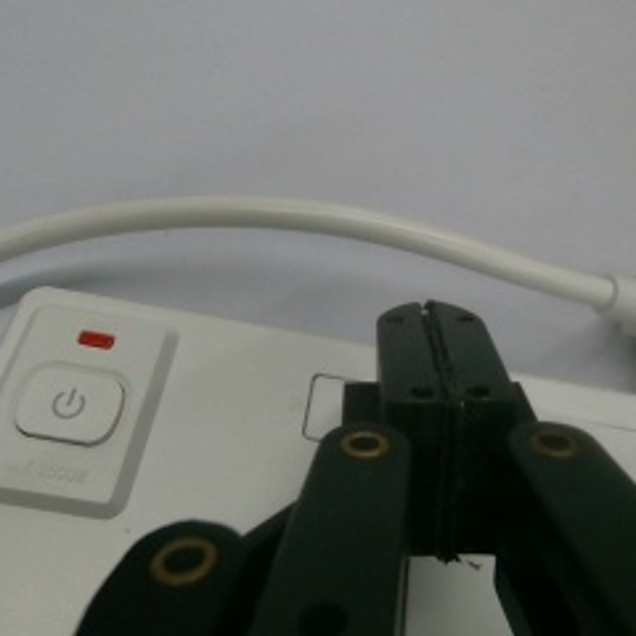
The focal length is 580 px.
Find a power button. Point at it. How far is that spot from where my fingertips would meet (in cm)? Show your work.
Where the fingertips would meet: pixel (415, 356), depth ≈ 11.4 cm
Power button: pixel (70, 401), depth ≈ 10.6 cm
Ahead = object depth − fingertip depth = 10.6 − 11.4 = -0.8 cm
Right of the fingertips ≈ -6.4 cm
Down from the fingertips ≈ 0.8 cm
Total distance = √(ahead² + right² + down²) = √((-0.8)² + (-6.4)² + 0.8²) = 6.5 cm
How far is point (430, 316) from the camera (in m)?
0.107
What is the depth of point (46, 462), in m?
0.101
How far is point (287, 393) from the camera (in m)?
0.117
